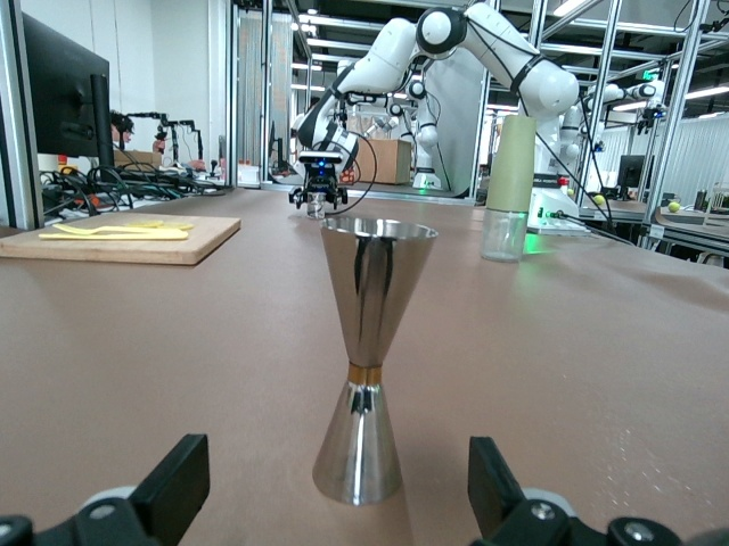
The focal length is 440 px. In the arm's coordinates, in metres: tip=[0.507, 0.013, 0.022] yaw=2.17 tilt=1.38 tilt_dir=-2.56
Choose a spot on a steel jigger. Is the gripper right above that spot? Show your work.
Steel jigger: pixel (367, 354)
Spot straight below the gripper: (336, 522)
Error right in the image ≈ 0.009 m
Error up in the image ≈ 0.029 m
Image right, in the arm's axes = (cos(yaw), sin(yaw)) = (cos(2.17), sin(2.17)) = (-0.564, 0.826)
Image up, in the arm's axes = (-sin(yaw), cos(yaw)) = (-0.826, -0.564)
Move = error right × image right + error up × image up = 0.009 × (-0.564, 0.826) + 0.029 × (-0.826, -0.564) = (-0.029, -0.009) m
Goal = tip + move = (0.507, 0.013) + (-0.029, -0.009) = (0.478, 0.004) m
Length of the move = √((-0.029)² + (-0.009)²) = 0.030 m
Lined up (within 0.02 m)? 0.030 ≥ 0.02, so no
